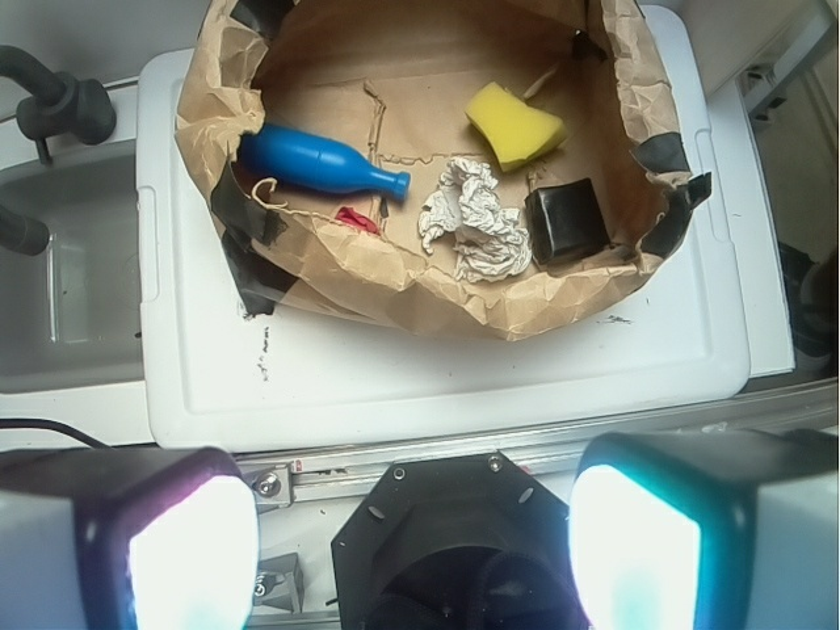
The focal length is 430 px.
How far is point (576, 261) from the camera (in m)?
0.28
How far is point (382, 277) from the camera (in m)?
0.19
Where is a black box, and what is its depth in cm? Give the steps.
Pixel: (565, 221)
Endpoints: (552, 186), (575, 261)
Size in the image = sqrt((575 - 552)^2 + (261 - 186)^2) = 78 px
True size: about 5.0 cm
Distance = focal length * true size / size in the image = 430 * 5.0 / 78 = 27.6 cm
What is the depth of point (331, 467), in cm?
28.1
